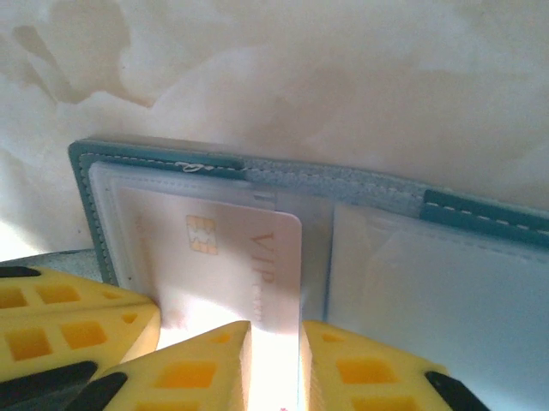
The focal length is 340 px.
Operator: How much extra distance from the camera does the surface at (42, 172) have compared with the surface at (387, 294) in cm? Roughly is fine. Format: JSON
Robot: {"answer_cm": 3}
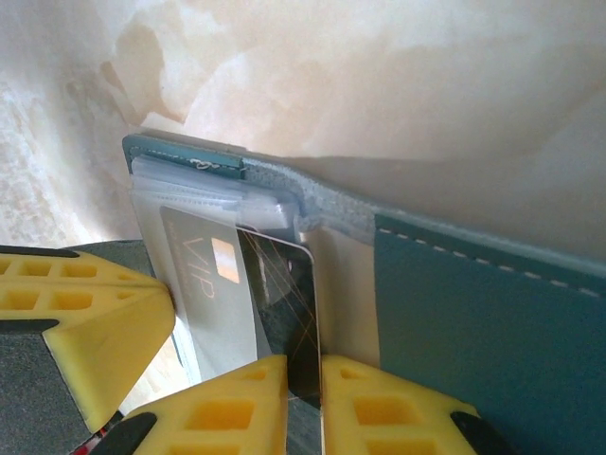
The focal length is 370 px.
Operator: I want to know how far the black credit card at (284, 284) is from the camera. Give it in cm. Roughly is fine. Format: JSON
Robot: {"answer_cm": 9}
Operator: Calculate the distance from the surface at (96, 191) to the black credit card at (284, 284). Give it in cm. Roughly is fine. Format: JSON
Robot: {"answer_cm": 13}
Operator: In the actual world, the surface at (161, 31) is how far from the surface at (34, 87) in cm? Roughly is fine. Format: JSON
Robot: {"answer_cm": 12}
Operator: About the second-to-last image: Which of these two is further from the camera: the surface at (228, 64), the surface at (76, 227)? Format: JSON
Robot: {"answer": "surface at (76, 227)"}
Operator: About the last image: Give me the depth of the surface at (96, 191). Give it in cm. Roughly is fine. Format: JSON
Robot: {"answer_cm": 17}
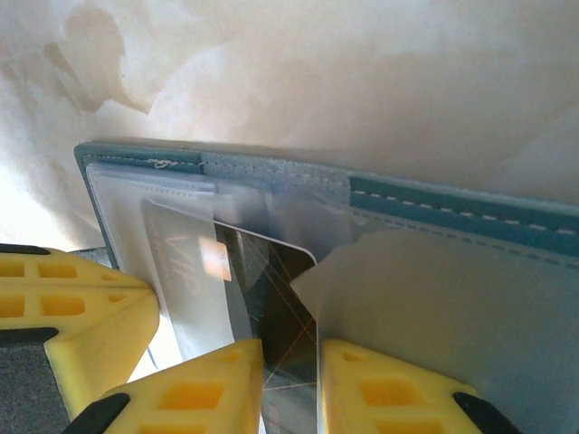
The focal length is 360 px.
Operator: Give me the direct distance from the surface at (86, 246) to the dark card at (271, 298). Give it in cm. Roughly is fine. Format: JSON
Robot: {"answer_cm": 11}
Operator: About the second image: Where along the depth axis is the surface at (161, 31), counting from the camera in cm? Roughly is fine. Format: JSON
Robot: {"answer_cm": 9}
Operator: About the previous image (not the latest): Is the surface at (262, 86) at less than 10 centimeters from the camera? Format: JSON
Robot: {"answer": true}
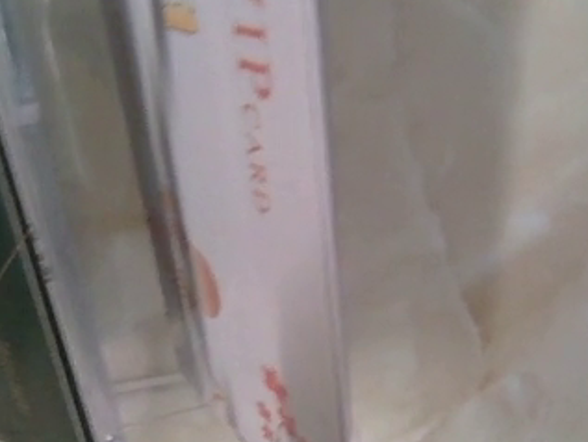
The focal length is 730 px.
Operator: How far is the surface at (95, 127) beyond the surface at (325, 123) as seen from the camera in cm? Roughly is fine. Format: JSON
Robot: {"answer_cm": 6}
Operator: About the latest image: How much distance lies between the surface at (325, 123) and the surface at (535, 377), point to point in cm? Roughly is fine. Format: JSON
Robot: {"answer_cm": 13}
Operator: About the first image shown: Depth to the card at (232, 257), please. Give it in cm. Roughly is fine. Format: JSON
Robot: {"answer_cm": 9}
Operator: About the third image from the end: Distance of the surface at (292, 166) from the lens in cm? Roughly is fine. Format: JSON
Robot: {"answer_cm": 8}
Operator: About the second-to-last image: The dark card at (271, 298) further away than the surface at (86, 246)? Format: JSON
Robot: {"answer": false}
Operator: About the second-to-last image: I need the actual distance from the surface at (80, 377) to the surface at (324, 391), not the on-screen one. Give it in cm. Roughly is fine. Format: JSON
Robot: {"answer_cm": 6}
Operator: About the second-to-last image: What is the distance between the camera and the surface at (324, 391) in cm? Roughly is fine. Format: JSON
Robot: {"answer_cm": 8}
